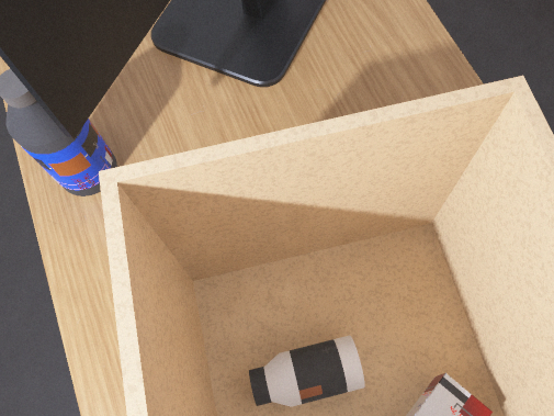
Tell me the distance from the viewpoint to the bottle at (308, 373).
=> From the viewpoint of this photo, the bottle at (308, 373) is 41.4 centimetres away.
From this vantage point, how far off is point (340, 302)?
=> The estimated depth of point (340, 302) from the camera is 48.0 centimetres.
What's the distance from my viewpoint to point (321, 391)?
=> By my estimate, point (321, 391) is 41.5 centimetres from the camera.
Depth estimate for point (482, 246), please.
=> Point (482, 246) appears at a camera distance of 40.1 centimetres.
